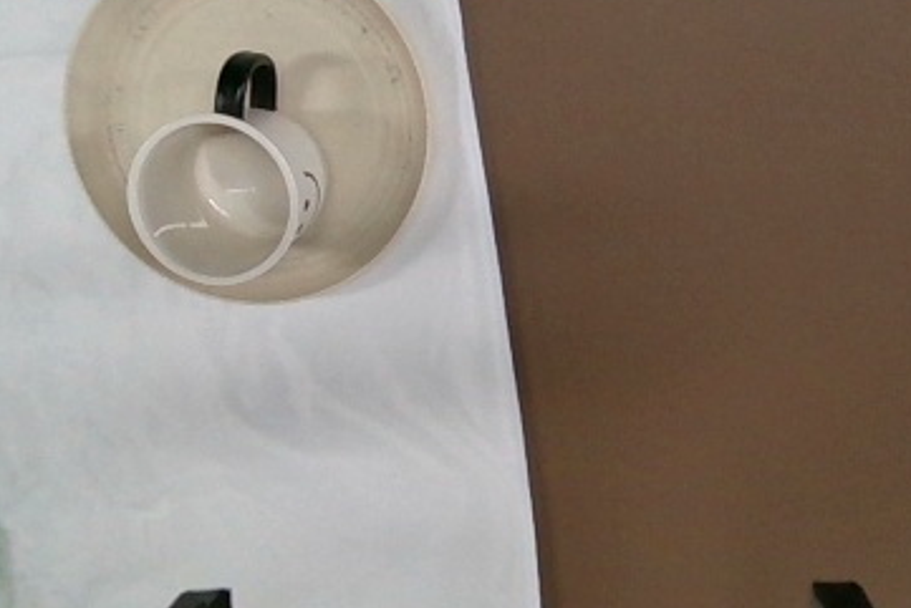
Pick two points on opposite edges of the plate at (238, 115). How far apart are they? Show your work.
True size ~ 22.6 cm
Opposite edges: (78, 35), (412, 202)
Apparent size = sqrt((412 - 78)**2 + (202 - 35)**2) = 373 px
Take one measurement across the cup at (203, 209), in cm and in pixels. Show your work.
True size ~ 11.1 cm
Opposite edges: (155, 258), (292, 121)
Apparent size = sqrt((292 - 155)**2 + (258 - 121)**2) = 194 px
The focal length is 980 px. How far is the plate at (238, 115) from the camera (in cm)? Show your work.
Distance from the camera = focal length * true size / apparent size = 980 * 22.6 / 373 = 59.4 cm
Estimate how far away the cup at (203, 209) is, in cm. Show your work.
Distance from the camera = focal length * true size / apparent size = 980 * 11.1 / 194 = 56.1 cm
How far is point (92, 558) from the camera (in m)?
0.684
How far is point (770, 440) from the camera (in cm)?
66.2
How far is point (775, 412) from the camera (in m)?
0.657
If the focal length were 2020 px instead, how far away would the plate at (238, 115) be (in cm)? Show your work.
Distance from the camera = focal length * true size / apparent size = 2020 * 22.6 / 373 = 122.4 cm
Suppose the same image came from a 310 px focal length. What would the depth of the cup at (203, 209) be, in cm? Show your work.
Distance from the camera = focal length * true size / apparent size = 310 * 11.1 / 194 = 17.7 cm
